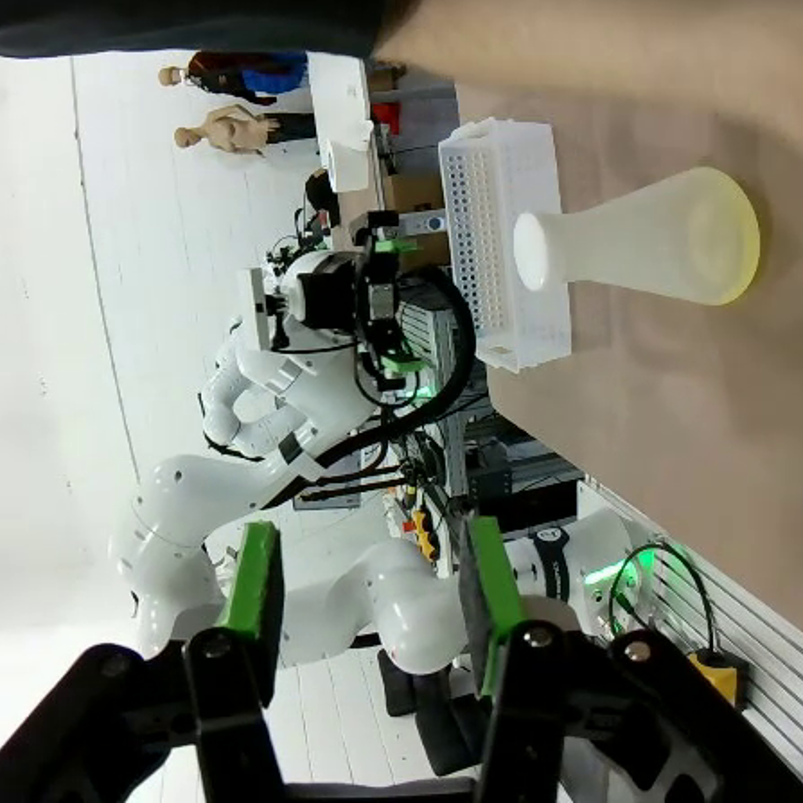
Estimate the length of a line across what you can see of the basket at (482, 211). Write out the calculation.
Real span: about 27.4 cm
Edge pixels: (492, 119), (522, 367)
Span in the image = sqrt((522 - 492)^2 + (367 - 119)^2) = 250 px
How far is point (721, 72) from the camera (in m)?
0.386
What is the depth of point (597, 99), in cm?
56.1
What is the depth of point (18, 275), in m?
4.384
